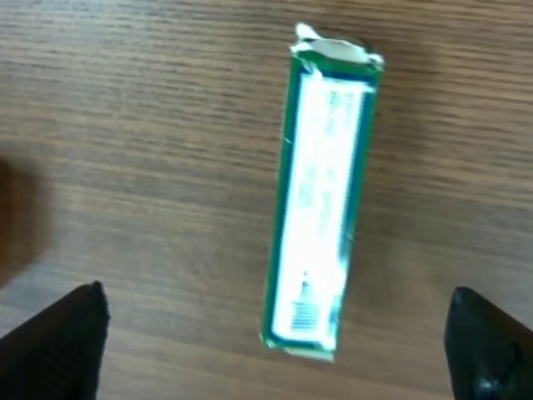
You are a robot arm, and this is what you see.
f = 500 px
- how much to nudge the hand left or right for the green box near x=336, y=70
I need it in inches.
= right by 0.6
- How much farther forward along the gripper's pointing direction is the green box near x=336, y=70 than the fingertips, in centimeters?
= 5.2
